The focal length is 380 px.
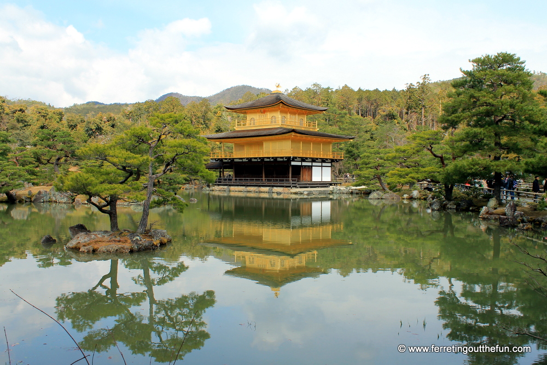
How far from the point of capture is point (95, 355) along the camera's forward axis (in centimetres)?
465

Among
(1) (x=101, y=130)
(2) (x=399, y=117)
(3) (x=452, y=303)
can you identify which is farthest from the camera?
(2) (x=399, y=117)

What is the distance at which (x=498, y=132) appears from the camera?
15.7m

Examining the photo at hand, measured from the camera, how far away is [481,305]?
20.8 ft

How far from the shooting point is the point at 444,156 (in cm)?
2178

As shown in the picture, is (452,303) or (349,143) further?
(349,143)

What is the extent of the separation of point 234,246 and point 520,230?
998 centimetres

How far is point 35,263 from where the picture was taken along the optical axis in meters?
8.74

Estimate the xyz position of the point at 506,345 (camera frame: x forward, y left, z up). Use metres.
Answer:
(4.94, -3.05, -2.14)

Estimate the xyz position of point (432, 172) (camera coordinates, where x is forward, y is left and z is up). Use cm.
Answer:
(2025, -854, 53)

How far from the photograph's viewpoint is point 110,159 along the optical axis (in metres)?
10.1

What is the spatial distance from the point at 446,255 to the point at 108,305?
8110 millimetres

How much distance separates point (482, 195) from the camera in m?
19.3

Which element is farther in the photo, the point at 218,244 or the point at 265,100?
the point at 265,100

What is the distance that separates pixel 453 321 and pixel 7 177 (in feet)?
70.0

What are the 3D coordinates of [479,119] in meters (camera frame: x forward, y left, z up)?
(16.44, -9.01, 2.77)

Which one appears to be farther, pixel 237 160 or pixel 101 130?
pixel 101 130

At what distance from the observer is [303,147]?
107 ft

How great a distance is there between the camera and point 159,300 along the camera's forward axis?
6520 millimetres

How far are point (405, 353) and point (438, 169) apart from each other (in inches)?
655

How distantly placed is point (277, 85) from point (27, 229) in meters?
26.5

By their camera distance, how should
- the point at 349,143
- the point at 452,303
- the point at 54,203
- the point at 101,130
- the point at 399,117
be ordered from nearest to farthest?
the point at 452,303, the point at 54,203, the point at 349,143, the point at 101,130, the point at 399,117

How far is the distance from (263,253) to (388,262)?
10.2 ft
